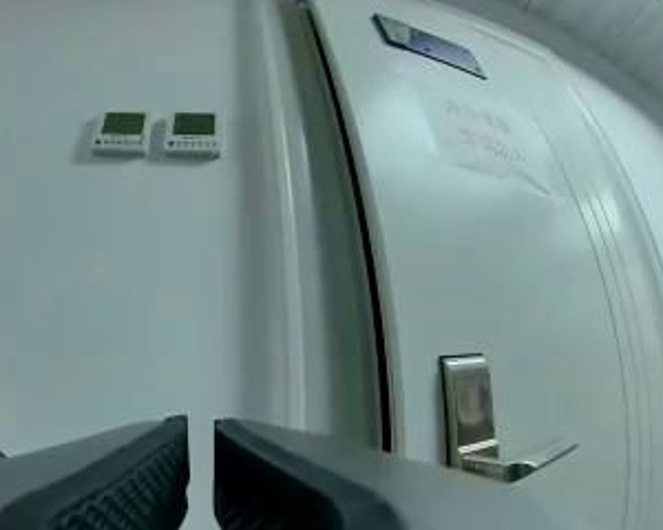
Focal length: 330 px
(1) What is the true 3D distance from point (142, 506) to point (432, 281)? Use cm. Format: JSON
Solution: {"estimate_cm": 41.5}
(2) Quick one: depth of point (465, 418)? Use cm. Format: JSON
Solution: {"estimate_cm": 38.4}
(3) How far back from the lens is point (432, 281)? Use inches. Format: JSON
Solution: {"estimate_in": 17.4}
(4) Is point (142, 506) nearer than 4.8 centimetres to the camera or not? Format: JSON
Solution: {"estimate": false}
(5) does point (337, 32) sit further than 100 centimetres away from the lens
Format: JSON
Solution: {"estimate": false}
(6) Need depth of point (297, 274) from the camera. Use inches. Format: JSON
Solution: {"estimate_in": 16.2}
